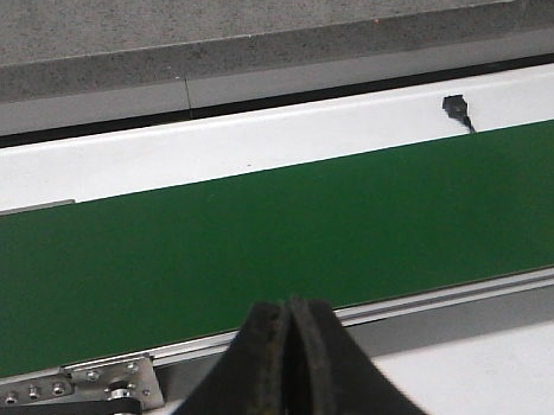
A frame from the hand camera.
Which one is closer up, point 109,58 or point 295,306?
point 295,306
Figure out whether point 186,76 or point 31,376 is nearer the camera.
point 31,376
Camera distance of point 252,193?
46.7 centimetres
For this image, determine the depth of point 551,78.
66.9 centimetres
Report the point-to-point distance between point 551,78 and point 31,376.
61.1 centimetres
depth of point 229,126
64.0 centimetres
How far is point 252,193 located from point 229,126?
19.3 centimetres
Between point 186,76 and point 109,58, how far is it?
7.9 centimetres
